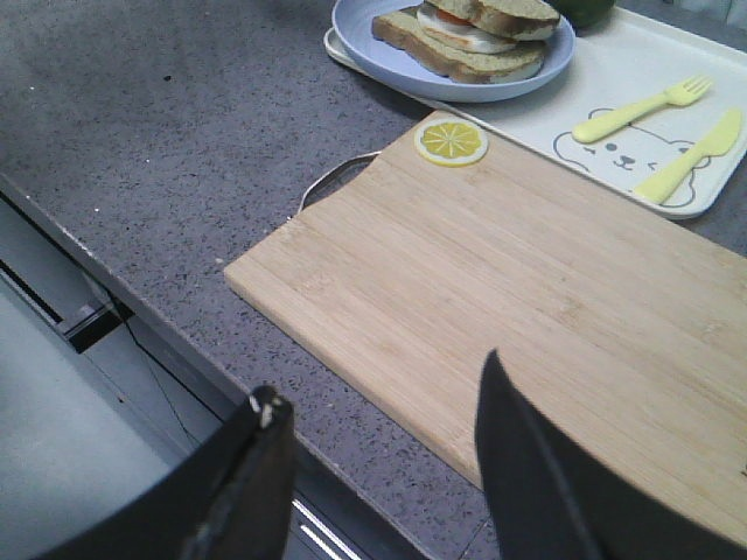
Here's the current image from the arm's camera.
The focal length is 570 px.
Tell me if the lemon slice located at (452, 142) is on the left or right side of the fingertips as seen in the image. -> right
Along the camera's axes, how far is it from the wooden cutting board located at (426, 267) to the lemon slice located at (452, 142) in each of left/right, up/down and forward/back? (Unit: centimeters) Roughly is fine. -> right: 3 centimeters, up: 10 centimeters, forward: 8 centimeters
